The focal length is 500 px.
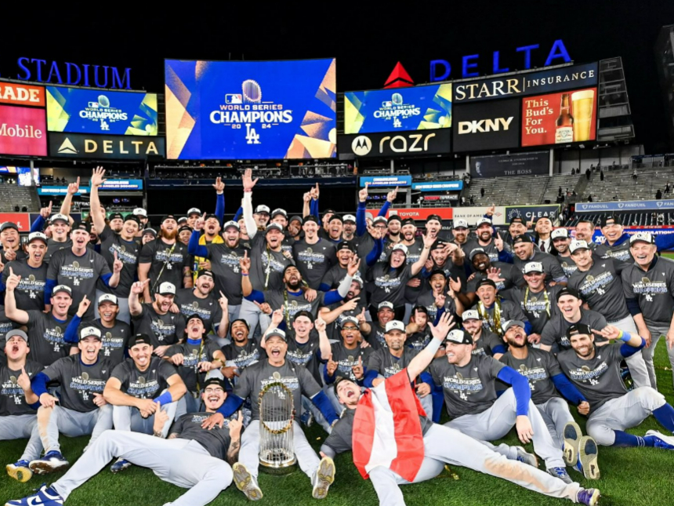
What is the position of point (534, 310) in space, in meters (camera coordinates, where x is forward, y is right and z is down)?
(7.62, 2.83, 0.85)

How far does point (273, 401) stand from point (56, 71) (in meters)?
52.1

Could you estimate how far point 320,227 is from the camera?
9540 mm

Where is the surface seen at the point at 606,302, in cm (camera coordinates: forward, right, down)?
(755, 375, 72)

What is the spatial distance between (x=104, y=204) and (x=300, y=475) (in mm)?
49442

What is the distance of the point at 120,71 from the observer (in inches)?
2197

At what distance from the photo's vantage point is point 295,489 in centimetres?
485

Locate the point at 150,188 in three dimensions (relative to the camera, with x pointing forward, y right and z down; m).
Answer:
(44.51, -17.31, -5.96)

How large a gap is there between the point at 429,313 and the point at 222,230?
13.1 feet

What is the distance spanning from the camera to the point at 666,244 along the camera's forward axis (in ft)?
26.2

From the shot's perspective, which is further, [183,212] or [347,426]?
[183,212]

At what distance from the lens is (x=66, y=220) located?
7692 mm

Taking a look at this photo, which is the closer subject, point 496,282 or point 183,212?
point 496,282

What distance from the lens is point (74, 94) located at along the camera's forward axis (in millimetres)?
44514

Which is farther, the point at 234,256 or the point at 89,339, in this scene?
the point at 234,256

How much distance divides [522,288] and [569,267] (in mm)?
868

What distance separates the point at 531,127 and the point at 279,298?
46.6 m

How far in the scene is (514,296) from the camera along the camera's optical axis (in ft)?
26.1

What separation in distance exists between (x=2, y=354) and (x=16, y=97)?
153 feet

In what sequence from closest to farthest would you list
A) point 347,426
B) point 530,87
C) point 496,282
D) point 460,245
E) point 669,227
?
point 347,426 → point 496,282 → point 460,245 → point 669,227 → point 530,87

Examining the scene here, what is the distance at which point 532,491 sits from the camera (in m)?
4.99

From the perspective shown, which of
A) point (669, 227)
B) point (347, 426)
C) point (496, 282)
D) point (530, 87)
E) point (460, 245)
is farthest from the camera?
point (530, 87)

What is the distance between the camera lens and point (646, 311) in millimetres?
7559
